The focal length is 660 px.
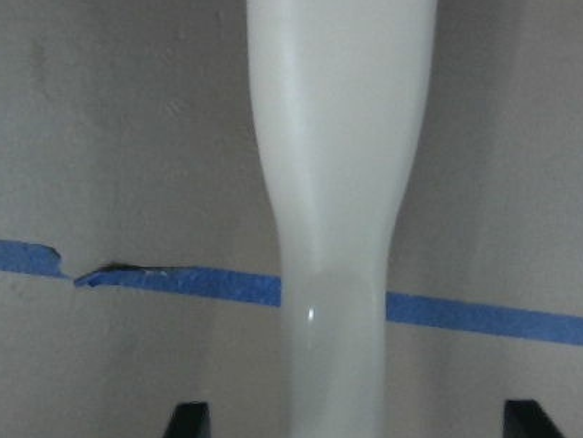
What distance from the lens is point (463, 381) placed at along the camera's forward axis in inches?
8.50

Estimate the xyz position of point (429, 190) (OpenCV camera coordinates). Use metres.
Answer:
(0.041, -0.008, 0.194)

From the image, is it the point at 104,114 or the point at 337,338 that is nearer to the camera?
the point at 337,338

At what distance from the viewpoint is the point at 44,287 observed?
204 mm

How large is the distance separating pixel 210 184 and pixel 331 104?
70 millimetres

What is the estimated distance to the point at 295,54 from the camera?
0.421 feet

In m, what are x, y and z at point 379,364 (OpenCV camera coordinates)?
(0.022, 0.036, 0.163)

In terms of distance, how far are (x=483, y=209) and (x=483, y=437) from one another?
0.081m

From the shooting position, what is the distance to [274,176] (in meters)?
0.140

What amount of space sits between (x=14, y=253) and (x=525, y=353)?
162mm

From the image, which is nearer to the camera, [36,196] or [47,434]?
[36,196]

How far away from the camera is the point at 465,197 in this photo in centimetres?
19.5

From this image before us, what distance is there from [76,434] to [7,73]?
0.386 ft

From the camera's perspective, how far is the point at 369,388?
0.524 feet

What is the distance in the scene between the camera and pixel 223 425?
0.221 metres

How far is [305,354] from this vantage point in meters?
0.152

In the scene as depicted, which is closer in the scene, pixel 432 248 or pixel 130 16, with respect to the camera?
pixel 130 16

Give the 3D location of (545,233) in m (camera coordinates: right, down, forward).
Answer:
(0.077, 0.004, 0.199)

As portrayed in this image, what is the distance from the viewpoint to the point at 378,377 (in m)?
0.163

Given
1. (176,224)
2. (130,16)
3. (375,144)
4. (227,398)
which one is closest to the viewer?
(375,144)

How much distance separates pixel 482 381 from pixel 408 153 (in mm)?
106

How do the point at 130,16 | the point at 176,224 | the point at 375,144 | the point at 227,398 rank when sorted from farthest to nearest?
the point at 227,398
the point at 176,224
the point at 130,16
the point at 375,144

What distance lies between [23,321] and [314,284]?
108mm
